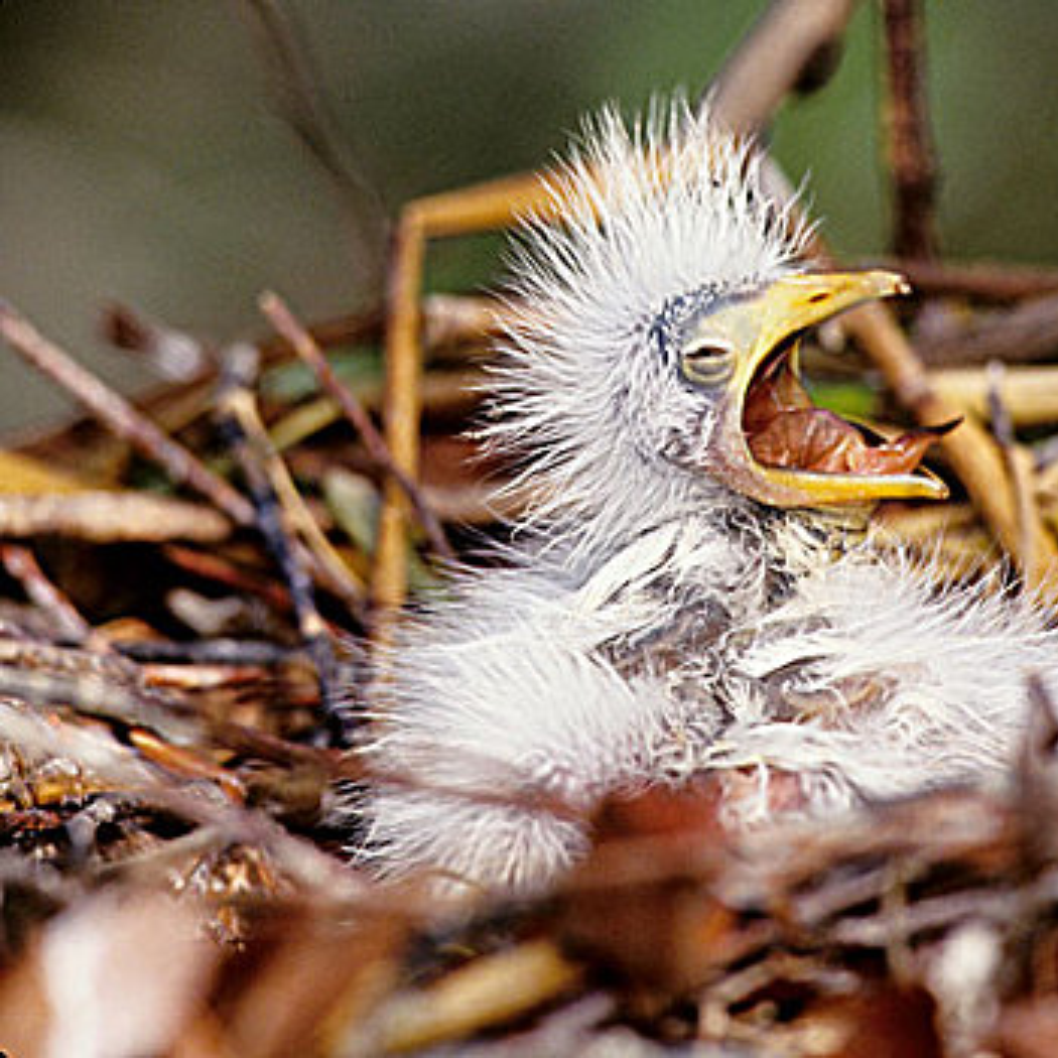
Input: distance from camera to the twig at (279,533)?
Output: approximately 33.2 cm
